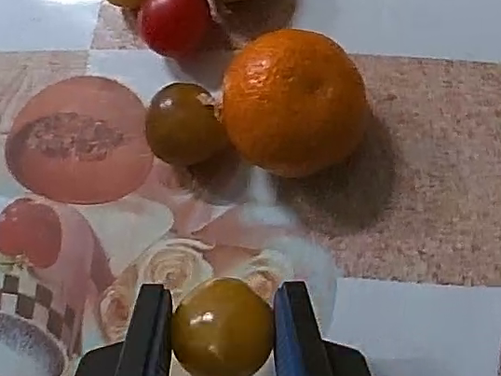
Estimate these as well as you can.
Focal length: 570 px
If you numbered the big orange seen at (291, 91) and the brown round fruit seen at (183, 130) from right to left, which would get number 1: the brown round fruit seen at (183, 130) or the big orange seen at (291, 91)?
The big orange.
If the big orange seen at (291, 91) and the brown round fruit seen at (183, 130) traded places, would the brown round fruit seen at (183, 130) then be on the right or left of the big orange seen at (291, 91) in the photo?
Right.
